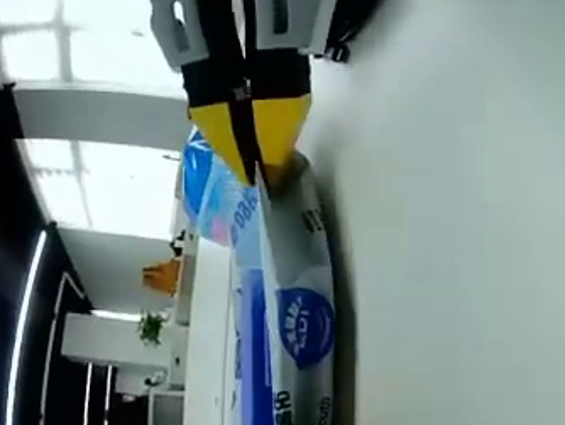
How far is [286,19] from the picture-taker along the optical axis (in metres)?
0.139

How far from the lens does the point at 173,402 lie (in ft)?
7.158

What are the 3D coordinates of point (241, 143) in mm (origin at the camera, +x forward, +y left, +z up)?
(184, 21, 37)

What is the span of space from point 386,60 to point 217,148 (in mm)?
96

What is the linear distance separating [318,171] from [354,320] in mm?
103

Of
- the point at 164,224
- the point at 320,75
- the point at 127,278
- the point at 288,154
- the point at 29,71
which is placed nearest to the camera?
the point at 288,154

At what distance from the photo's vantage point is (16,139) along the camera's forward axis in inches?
110.93

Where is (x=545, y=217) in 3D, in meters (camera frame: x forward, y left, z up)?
(0.067, -0.060, 0.003)

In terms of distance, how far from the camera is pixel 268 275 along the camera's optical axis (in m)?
0.142

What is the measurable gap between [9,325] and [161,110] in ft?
9.567

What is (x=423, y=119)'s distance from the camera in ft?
0.401

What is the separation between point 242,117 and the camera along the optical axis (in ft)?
0.588

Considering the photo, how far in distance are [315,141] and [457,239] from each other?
14.9cm

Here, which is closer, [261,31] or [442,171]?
[442,171]

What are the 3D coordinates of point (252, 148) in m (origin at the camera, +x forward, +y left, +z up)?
(0.188, 0.016, 0.035)

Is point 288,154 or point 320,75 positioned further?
point 320,75

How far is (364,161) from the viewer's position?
161mm

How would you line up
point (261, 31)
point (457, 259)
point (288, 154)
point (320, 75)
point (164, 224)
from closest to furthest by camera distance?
point (457, 259), point (261, 31), point (288, 154), point (320, 75), point (164, 224)

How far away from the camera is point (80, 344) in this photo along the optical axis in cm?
439.0

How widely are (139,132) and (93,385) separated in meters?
3.866

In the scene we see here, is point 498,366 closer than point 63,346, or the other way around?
point 498,366

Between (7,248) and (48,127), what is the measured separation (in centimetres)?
149.6

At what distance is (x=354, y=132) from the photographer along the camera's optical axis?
0.177m
